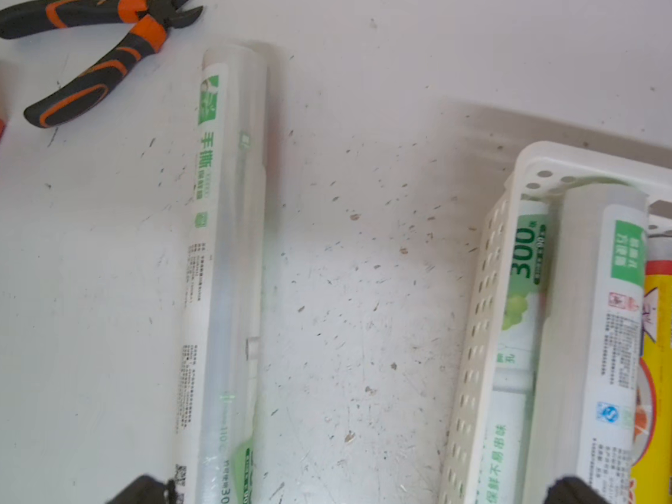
Find the depth of point (563,156). (in inches)
8.8 inches.
Please report the distance between the lens and point (599,115). (in inches)
12.5 inches.
Estimate the true distance between point (500,133) and point (62,498). (in inches)
15.8 inches.
I need to know which of point (500,133) and point (402,501) is farther from the camera.
Point (500,133).
